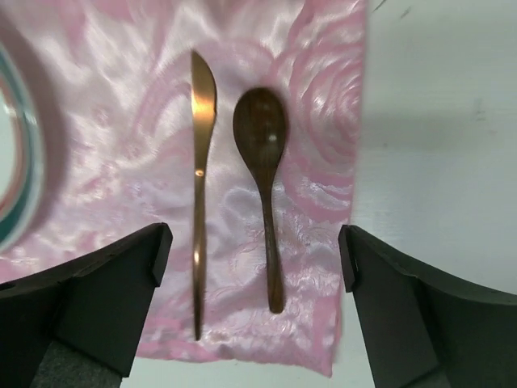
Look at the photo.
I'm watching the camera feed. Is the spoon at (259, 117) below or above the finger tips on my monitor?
above
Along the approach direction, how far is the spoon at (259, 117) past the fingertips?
2.8 inches
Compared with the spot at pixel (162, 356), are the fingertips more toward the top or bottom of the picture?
top
